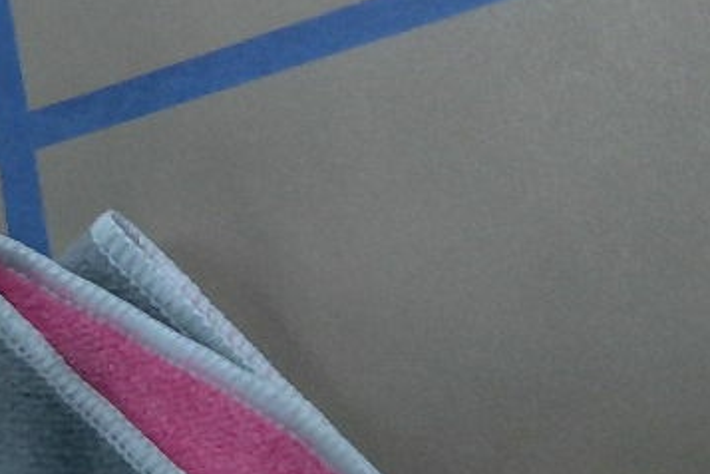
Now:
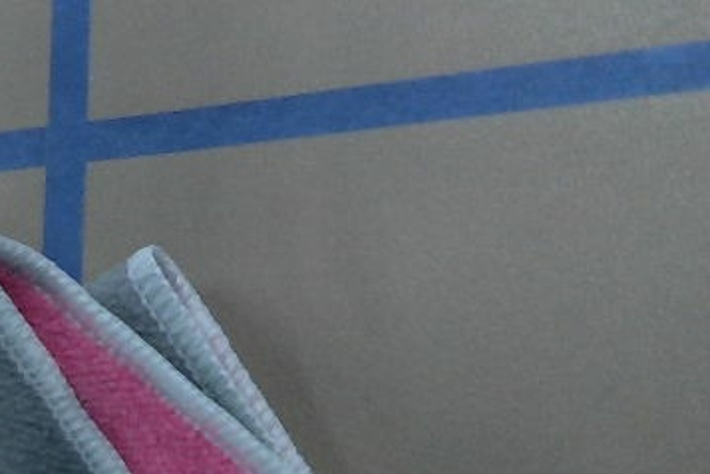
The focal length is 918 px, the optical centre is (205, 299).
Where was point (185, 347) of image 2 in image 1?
[158, 296]
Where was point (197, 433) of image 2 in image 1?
[183, 372]
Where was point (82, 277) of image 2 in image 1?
[50, 253]
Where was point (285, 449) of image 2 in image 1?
[268, 373]
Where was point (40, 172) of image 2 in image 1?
out of view
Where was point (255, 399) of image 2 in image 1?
[232, 334]
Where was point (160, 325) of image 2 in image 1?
[131, 281]
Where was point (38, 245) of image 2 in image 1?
[4, 230]
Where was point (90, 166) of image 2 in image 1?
[39, 152]
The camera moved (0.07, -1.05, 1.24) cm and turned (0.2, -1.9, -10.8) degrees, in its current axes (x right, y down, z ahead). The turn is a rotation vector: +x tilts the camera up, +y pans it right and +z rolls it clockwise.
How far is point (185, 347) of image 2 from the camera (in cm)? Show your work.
In image 1: (158, 296)
Lens distortion: small
Corrected for the turn = (158, 296) rotated by (-0.2, 1.9, 10.8) degrees = (189, 293)
Shift in y = 293 - 347 = -54 px
Pixels from centre = 293 - 299 = -6 px
Depth = (focal length · move down - pixels from centre · move ahead) / shift = (918 · (-1.05) - (-6) · 1.24) / (-54) = (-963.9 - (-7.44)) / (-54) = -956.46 / (-54) = 17.7 cm
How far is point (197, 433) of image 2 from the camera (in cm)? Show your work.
In image 1: (183, 372)
Lens distortion: small
Corrected for the turn = (183, 372) rotated by (-0.2, 1.9, 10.8) degrees = (200, 373)
Shift in y = 373 - 433 = -60 px
Pixels from centre = 373 - 299 = 74 px
Depth = (focal length · move down - pixels from centre · move ahead) / shift = (918 · (-1.05) - 74 · 1.24) / (-60) = (-963.9 - 91.76) / (-60) = -1055.66 / (-60) = 17.6 cm
